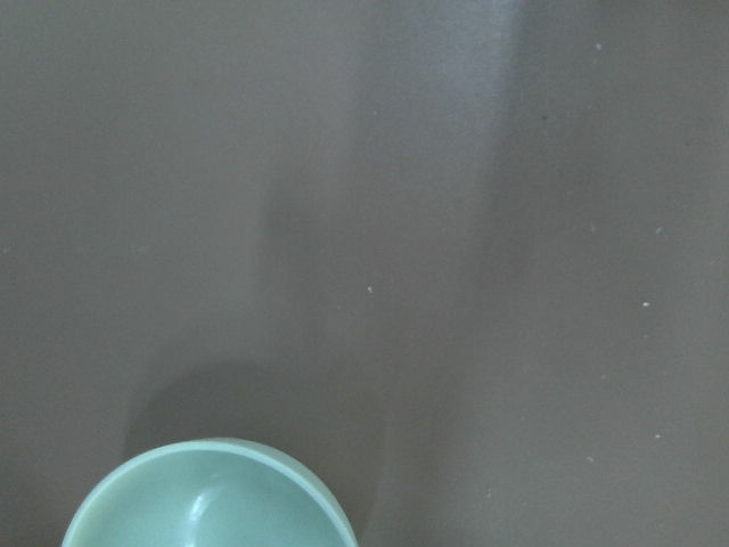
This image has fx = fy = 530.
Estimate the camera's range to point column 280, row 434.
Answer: 27.3 centimeters
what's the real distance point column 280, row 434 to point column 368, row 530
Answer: 6.6 centimeters
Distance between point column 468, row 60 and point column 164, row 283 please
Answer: 19.7 centimeters
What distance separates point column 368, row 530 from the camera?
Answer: 26.8 centimeters
